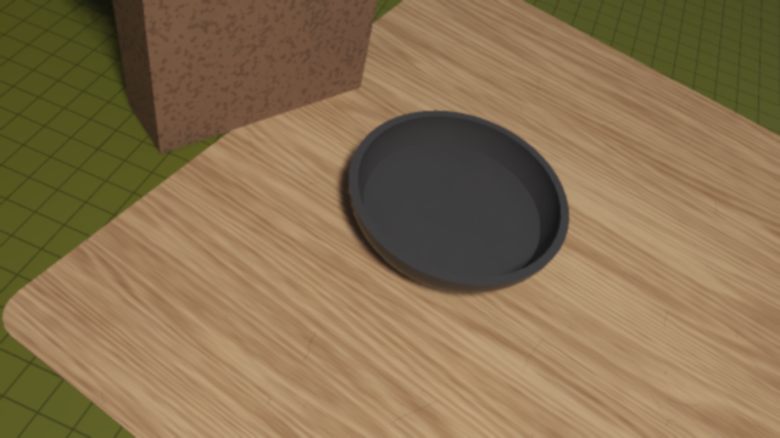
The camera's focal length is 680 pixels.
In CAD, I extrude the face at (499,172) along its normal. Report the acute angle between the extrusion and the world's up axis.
1°

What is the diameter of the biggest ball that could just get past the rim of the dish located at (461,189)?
8.2 cm

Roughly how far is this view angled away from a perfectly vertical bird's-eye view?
39°

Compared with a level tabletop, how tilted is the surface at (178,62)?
90°

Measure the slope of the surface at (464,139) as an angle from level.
64°

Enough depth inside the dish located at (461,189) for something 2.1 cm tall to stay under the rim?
no

